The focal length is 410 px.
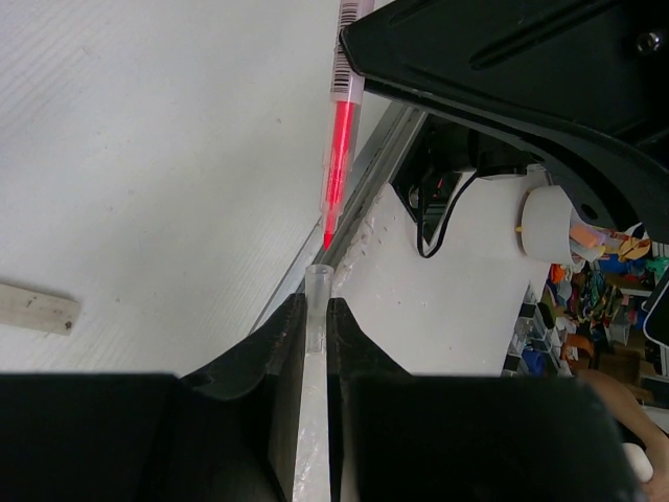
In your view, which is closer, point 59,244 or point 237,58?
point 59,244

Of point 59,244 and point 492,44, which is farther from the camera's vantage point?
point 59,244

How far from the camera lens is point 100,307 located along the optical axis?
0.845 ft

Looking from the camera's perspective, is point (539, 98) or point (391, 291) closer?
point (539, 98)

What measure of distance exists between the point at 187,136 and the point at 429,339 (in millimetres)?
414

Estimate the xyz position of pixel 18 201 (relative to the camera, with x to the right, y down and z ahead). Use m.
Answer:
(-0.172, -0.031, 0.223)

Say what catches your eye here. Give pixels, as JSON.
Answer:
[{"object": "clear tube-like pen cap", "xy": [316, 286]}]

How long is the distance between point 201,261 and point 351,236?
17.6 cm

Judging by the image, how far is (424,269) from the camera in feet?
1.78

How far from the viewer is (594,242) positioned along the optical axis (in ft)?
2.25

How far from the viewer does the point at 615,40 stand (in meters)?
0.11

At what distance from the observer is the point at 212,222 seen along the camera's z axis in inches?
12.23

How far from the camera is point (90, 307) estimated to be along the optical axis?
0.25m

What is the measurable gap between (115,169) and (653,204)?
273 millimetres

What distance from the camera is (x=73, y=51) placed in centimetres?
23.6

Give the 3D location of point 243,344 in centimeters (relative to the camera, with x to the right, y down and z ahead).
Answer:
(-2.1, 2.1, 9.7)

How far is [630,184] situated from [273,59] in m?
0.30

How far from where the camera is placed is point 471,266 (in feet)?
2.12
